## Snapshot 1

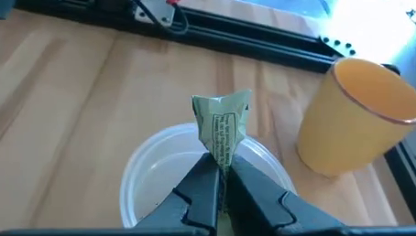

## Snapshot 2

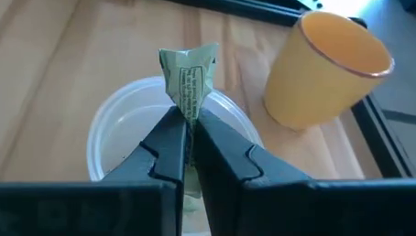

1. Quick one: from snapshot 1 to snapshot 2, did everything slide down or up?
Up.
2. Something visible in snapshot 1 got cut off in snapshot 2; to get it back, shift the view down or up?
Up.
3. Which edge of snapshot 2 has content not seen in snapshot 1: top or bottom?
Bottom.
